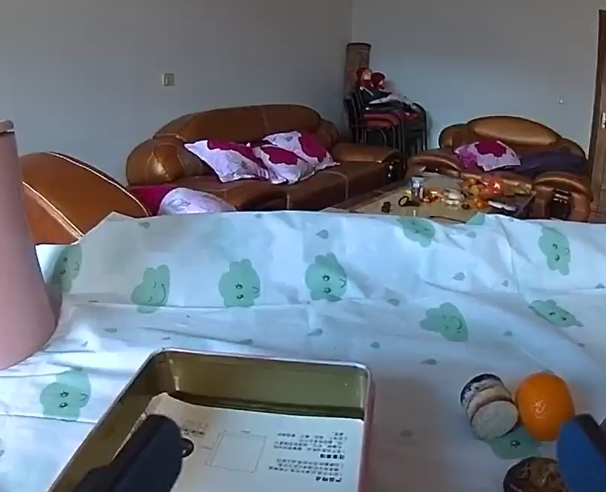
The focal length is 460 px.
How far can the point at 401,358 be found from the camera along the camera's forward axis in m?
0.355

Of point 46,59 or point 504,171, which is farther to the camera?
point 504,171

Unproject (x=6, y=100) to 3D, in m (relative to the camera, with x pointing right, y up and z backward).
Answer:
(-1.584, 0.794, -1.930)

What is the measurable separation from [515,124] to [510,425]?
4046 millimetres

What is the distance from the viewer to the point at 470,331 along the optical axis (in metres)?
0.393

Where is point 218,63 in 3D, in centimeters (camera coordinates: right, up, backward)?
(-66.5, 136.8, -318.4)

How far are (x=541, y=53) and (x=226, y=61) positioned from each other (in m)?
2.902

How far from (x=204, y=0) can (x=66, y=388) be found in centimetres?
328.6

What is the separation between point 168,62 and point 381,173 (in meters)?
1.809

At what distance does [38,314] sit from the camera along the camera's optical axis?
0.389m

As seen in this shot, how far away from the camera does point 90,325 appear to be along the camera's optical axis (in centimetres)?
39.6

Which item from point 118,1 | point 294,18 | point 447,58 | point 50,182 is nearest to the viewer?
point 50,182

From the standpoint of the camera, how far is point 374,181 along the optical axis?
339.2cm

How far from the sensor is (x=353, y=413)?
28.4cm

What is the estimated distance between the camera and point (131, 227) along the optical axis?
0.504 metres

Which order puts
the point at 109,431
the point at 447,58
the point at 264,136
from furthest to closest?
the point at 447,58
the point at 264,136
the point at 109,431

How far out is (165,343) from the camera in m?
0.367

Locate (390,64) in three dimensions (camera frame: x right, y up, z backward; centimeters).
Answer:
(87.8, 195.6, -451.1)

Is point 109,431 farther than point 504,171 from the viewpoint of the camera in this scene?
No

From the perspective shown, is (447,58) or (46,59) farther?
(447,58)

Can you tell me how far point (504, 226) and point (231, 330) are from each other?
13.44 inches

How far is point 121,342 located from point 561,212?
3.340 metres

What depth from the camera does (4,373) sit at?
337 mm
